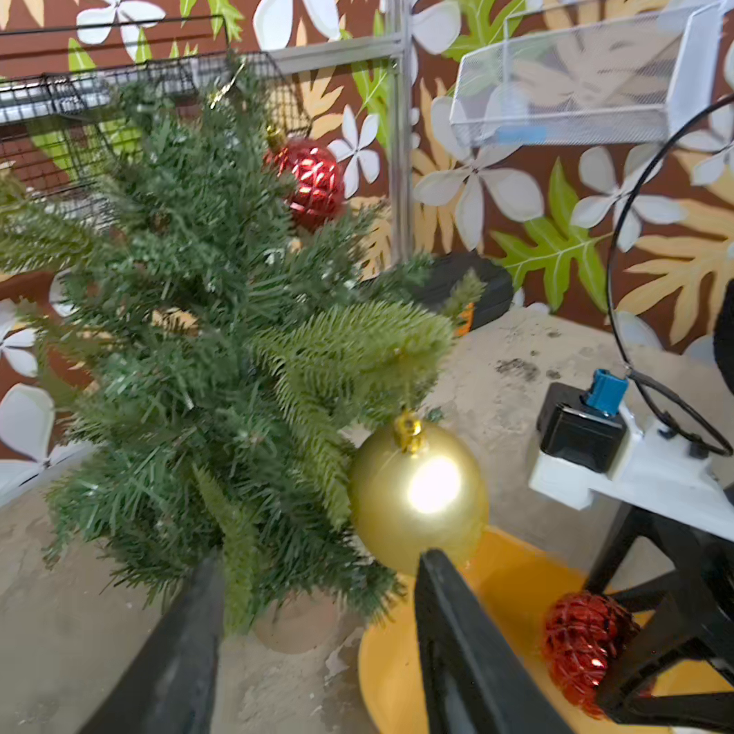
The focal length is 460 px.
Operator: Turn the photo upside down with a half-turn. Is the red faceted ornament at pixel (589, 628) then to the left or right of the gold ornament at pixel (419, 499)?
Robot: left
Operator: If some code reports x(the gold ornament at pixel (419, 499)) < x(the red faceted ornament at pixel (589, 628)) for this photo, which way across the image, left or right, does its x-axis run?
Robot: right
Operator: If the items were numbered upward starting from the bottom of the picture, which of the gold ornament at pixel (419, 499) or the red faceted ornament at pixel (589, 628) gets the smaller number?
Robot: the red faceted ornament
